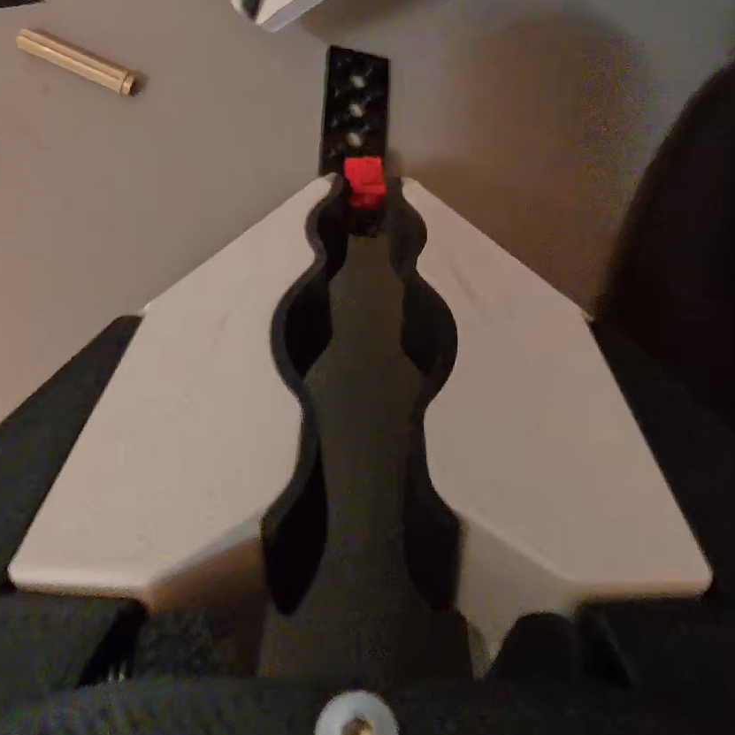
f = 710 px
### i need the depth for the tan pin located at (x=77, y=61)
About 0.146 m.

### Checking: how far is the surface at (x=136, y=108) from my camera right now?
About 0.155 m.

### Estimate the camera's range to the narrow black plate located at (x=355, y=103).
About 0.171 m.

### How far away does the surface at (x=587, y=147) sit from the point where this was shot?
About 0.195 m.

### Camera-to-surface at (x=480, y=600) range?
About 0.076 m.

